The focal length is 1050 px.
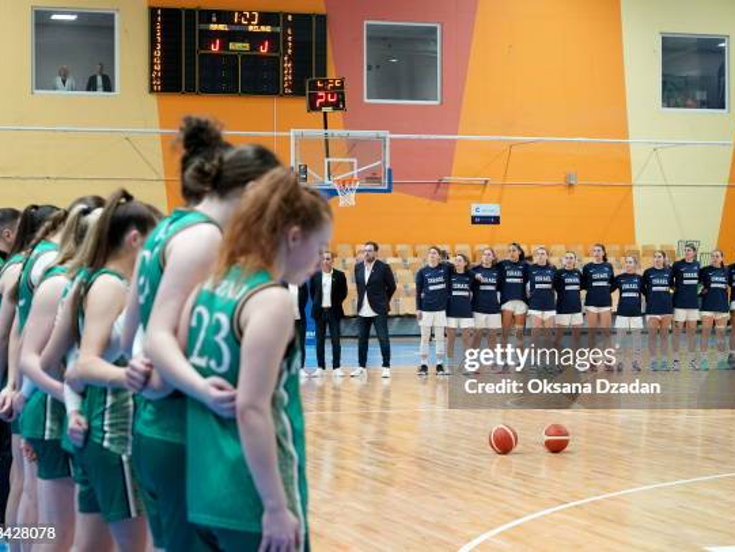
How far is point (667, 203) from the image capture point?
2337 centimetres

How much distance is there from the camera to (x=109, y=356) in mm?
3354

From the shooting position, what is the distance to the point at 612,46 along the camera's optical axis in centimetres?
2302

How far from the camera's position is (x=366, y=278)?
15.9m

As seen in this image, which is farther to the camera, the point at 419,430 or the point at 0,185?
the point at 0,185

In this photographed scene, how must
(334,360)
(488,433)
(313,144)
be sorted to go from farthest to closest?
(313,144) > (334,360) > (488,433)

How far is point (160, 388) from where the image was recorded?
2708mm

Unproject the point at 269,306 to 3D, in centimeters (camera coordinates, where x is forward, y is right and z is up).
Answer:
(240, -22, -7)

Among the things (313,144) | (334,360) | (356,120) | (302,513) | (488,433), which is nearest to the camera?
(302,513)

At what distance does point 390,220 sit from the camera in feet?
72.6

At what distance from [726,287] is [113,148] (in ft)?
38.4

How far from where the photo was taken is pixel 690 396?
13702 mm

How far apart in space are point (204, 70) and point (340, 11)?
325 centimetres

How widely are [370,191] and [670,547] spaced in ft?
42.5

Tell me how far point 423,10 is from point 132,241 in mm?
19665

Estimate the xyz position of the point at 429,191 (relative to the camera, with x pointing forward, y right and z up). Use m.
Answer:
(22.20, 1.32, 1.79)

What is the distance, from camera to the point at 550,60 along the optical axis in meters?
22.7

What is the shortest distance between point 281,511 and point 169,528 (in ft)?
1.38

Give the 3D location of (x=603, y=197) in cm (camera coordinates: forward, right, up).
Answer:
(2299, 516, 171)

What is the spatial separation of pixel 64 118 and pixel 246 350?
1919cm

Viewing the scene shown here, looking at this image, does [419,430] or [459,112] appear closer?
[419,430]

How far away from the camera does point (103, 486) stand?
3.25 meters

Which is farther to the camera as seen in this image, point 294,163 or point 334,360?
point 294,163
